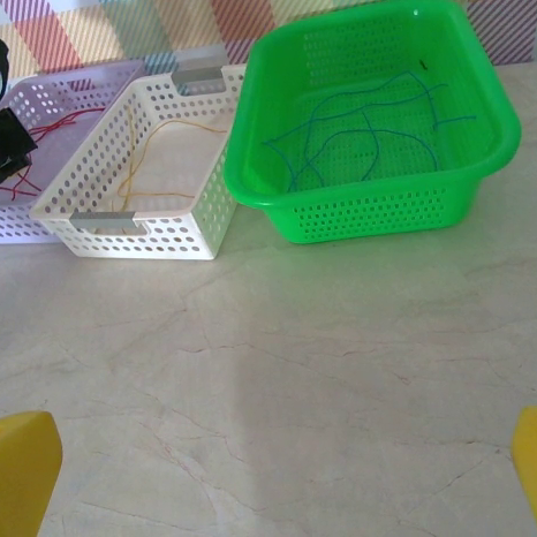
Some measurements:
### Where does the green basket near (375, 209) sit laterally compared with the fingertips? Tell me briefly.
8.6 centimeters right, more or less.

### What's the range from the camera to the green basket? Tell me briefly.
That's 41.1 centimeters.

